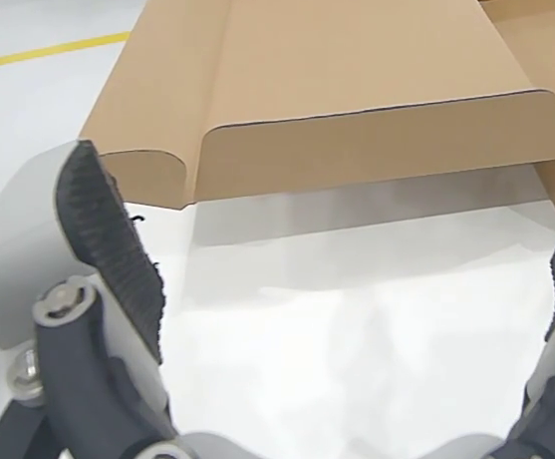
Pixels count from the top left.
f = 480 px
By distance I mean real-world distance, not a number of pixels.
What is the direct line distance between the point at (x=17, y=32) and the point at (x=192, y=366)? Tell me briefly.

Straight line: 2738 mm.

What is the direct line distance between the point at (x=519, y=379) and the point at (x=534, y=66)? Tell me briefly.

Straight line: 297 mm.

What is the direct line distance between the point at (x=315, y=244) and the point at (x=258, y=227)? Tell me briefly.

Straight line: 46 mm.

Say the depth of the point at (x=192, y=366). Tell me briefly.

The depth is 290 mm.

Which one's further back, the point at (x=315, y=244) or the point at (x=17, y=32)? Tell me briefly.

The point at (x=17, y=32) is more distant.

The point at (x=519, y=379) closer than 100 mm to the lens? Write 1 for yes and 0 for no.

0

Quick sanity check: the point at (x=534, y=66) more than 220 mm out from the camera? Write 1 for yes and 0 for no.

1

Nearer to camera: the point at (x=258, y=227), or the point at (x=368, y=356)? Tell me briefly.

the point at (x=368, y=356)

